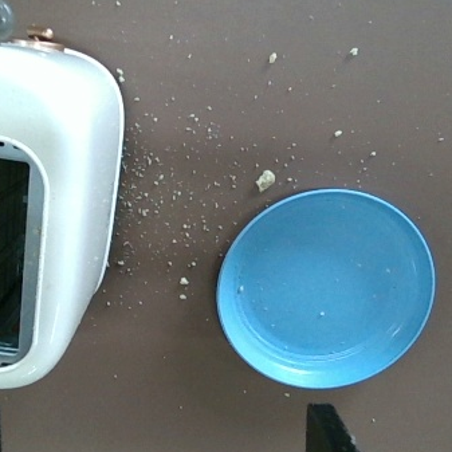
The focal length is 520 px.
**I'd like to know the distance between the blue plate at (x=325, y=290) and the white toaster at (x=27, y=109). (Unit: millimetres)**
Around 324 millimeters, point to point.

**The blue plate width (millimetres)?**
The blue plate: about 196 millimeters.

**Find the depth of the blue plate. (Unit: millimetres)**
Estimated at 490 millimeters.

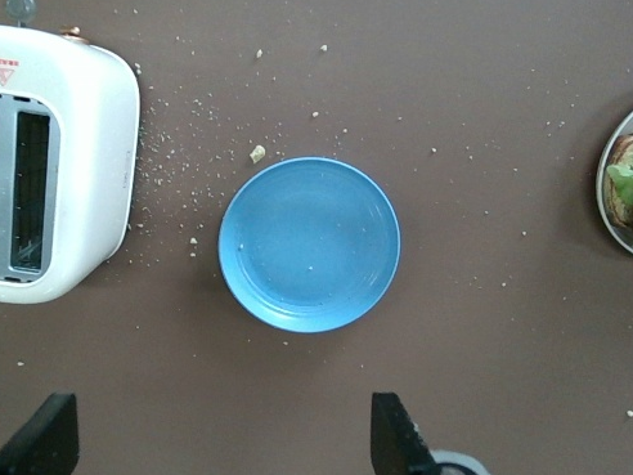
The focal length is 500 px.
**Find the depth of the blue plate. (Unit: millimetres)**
Estimated at 558 millimeters.

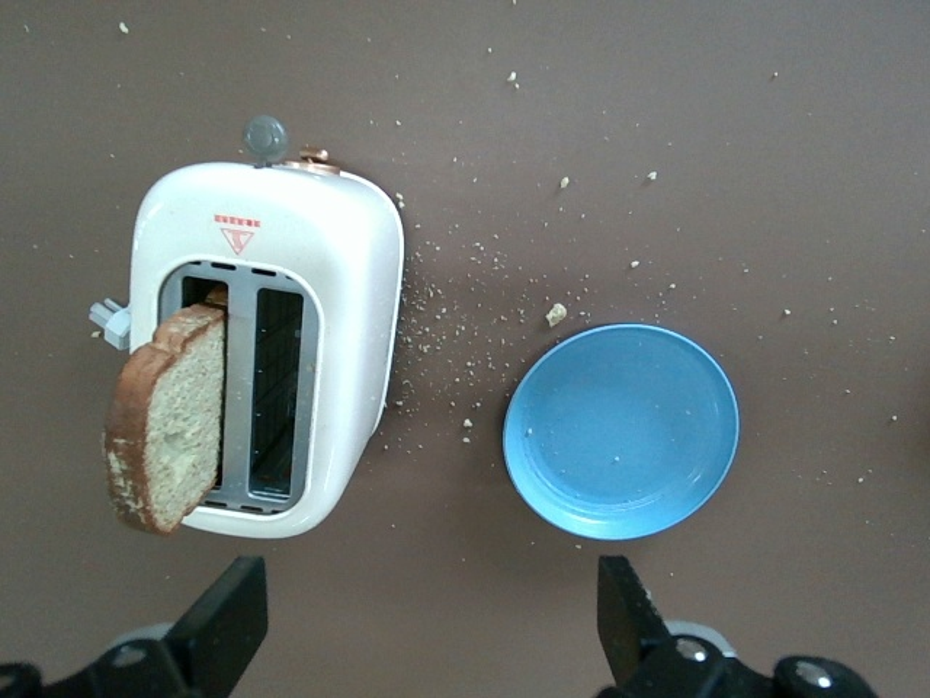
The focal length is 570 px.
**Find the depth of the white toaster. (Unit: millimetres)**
Estimated at 290 millimeters.

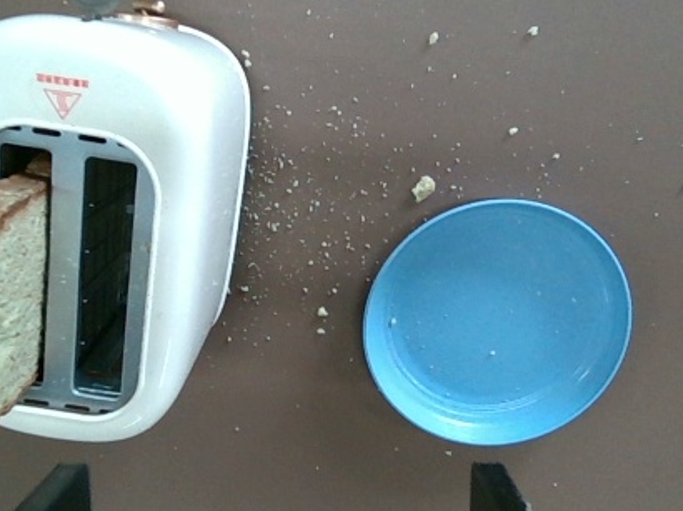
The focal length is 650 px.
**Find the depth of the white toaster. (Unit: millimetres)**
Estimated at 293 millimeters.

